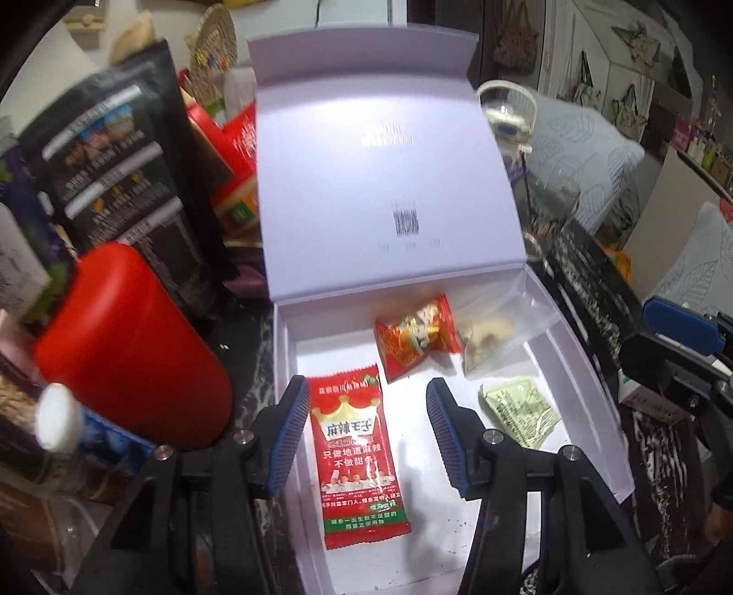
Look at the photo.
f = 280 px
Checking: how far is the spot at pixel <392, 265> from my camera right now? A rough figure will do.
=> Maybe 0.21m.
How far from the camera would you say the long red snack packet located at <358, 458> is? A rough figure will do.
=> 0.17m or so.
What depth does the camera see the spot at pixel <413, 181> at? A rough figure will do.
=> I'd estimate 0.21m.
Find a green packet. Give the pixel, then the depth in meters.
=> <520, 408>, 0.19m
Give a pixel on a small red packet, and its distance along the optical axis in meters.
=> <413, 344>, 0.21m
